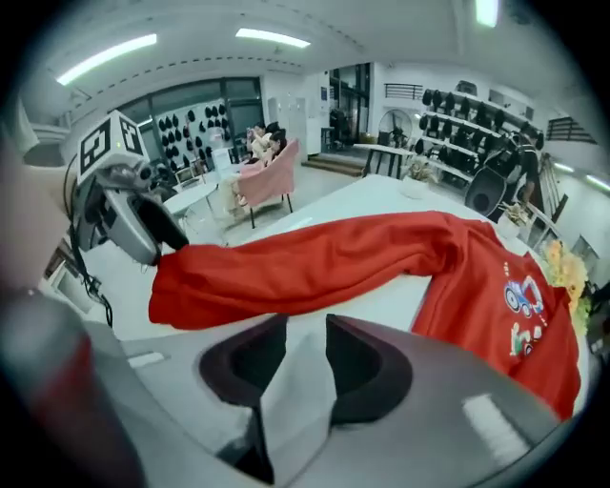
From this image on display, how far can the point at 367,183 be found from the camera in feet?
1.153

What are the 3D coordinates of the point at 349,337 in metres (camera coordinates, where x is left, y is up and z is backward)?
(-0.025, -0.052, -0.070)

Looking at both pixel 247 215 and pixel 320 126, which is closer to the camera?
pixel 247 215

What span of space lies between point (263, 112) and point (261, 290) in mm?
4570

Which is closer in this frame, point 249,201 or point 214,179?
point 249,201

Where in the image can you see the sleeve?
[315, 262]

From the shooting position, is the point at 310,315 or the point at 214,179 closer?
the point at 310,315

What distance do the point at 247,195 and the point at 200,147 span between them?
2.696m

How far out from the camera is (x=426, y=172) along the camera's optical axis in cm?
23.3

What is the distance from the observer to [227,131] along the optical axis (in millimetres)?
2689

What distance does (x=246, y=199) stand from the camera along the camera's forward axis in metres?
1.490

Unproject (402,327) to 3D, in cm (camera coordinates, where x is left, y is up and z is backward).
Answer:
(-8.7, -7.3, -10.2)

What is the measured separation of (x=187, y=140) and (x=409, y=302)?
418.8 cm

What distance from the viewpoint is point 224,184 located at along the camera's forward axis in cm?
142.7

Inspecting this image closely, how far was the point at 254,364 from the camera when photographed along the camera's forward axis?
6.9 centimetres

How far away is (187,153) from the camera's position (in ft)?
7.871

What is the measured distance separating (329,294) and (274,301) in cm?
5.3

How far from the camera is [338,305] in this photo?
12.6cm
